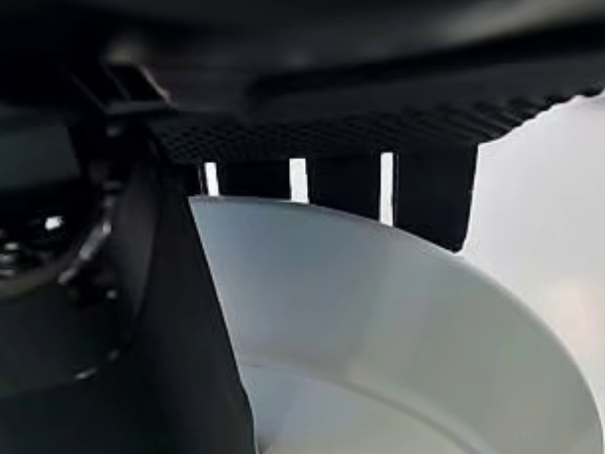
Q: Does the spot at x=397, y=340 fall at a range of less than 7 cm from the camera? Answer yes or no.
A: No.
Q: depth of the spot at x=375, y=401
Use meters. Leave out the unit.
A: 0.103
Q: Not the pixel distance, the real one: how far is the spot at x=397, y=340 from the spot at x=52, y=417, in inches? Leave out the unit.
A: 2.5
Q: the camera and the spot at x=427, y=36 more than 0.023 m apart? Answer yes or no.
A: Yes.
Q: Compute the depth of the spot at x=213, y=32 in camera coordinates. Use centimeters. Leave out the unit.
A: 4.9
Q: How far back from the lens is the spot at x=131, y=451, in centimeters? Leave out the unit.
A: 6.3
